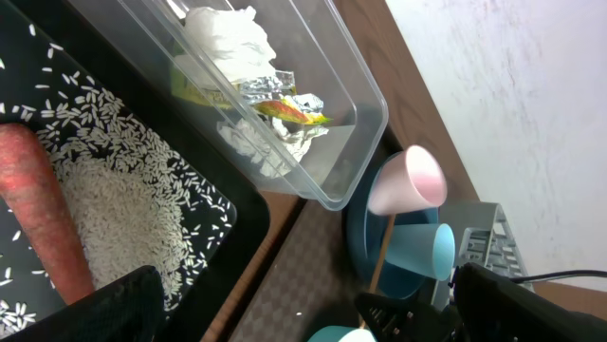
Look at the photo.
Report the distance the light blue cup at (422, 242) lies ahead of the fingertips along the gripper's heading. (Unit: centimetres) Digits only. 25.1
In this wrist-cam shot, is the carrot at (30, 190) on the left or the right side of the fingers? left
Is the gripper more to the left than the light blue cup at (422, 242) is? Yep
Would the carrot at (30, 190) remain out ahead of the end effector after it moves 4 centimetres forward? Yep
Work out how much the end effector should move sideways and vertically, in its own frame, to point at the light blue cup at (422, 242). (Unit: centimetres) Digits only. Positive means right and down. [15.3, 18.9]
